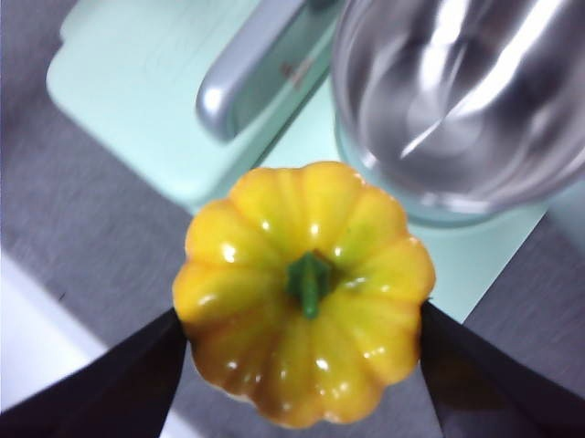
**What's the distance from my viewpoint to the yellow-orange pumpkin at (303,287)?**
0.099 m

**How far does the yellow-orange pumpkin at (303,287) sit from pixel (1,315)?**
0.401 m

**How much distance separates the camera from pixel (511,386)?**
0.077 m

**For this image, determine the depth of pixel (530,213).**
0.283 m

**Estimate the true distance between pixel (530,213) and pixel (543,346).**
0.115 m

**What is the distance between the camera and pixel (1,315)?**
0.380 m

